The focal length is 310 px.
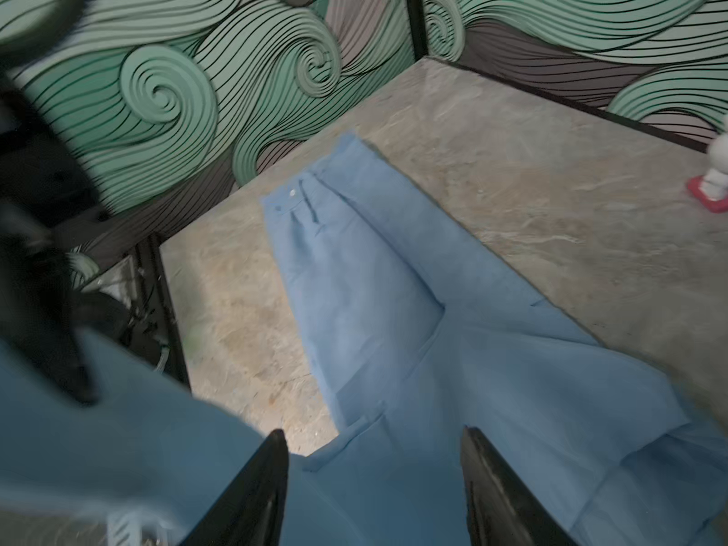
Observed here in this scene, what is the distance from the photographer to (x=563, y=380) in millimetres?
277

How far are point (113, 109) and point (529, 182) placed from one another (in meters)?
0.69

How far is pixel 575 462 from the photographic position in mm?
255

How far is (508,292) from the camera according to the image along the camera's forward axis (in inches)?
13.77

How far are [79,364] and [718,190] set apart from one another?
21.56 inches

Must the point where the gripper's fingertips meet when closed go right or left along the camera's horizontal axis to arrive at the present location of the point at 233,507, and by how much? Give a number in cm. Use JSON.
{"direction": "left", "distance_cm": 2.9}

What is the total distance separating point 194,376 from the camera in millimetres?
446

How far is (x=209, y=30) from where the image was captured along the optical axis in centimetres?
53.6

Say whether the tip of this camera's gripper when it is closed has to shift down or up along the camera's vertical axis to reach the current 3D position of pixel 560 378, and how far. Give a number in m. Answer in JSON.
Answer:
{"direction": "down", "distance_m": 0.041}

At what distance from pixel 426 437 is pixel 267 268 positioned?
1.136 ft

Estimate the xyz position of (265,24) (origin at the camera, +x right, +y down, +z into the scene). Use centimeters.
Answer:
(-18.2, -43.4, 57.2)

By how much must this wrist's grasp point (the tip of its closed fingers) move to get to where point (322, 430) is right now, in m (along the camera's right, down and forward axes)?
(-0.048, 0.117, 0.256)

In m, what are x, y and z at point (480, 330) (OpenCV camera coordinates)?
(0.125, 0.057, 0.325)

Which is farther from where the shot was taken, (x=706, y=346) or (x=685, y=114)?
(x=685, y=114)

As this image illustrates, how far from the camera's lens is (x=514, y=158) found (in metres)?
0.47

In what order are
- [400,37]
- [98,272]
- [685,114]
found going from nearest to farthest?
1. [685,114]
2. [98,272]
3. [400,37]

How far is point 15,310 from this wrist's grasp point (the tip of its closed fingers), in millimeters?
119

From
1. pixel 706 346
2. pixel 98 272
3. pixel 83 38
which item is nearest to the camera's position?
pixel 706 346

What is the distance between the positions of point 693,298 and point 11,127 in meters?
0.51

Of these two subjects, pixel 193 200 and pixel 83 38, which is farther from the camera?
pixel 193 200

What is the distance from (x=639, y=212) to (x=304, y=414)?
46.5cm

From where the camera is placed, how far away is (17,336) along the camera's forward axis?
9.9 centimetres

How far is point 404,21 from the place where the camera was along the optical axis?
69.8cm

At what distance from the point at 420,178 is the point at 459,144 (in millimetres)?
93

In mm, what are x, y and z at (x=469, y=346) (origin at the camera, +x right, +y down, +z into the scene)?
(112, 71, 320)

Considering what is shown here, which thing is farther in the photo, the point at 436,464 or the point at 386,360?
the point at 386,360

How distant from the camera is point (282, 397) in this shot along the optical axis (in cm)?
38.7
